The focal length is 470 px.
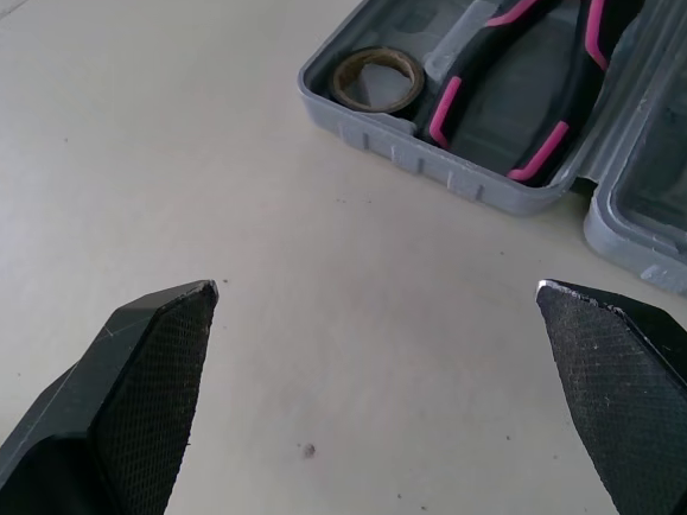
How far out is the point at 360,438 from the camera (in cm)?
14.9

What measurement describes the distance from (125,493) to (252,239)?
0.418 feet

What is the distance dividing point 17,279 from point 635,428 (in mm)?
207

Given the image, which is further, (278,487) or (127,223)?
(127,223)

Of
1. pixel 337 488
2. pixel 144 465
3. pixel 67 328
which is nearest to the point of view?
pixel 144 465

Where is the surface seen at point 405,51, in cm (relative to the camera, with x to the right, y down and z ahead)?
(2.7, -9.3, 21.2)

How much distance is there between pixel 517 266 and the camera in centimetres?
17.3

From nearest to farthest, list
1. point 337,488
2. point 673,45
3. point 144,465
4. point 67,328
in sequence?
point 144,465
point 337,488
point 67,328
point 673,45

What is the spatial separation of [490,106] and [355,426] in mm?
143

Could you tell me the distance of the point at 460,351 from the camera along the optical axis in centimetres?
16.0

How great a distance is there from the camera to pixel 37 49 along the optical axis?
24.9 cm

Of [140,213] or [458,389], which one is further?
[140,213]

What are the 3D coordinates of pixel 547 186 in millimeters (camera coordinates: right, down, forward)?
(72, -25, 168)

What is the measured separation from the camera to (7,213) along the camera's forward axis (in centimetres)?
19.8

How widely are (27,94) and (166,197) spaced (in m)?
0.111

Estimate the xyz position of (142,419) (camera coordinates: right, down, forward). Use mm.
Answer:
(-29, 23, 66)

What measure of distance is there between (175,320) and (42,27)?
26.8 cm

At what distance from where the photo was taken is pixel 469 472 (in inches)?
5.64

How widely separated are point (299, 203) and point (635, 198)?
0.126 meters

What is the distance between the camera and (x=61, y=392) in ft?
0.196

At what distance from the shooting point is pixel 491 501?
0.139 meters

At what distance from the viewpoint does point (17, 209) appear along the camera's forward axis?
19.8 cm

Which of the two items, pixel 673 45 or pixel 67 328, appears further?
pixel 673 45
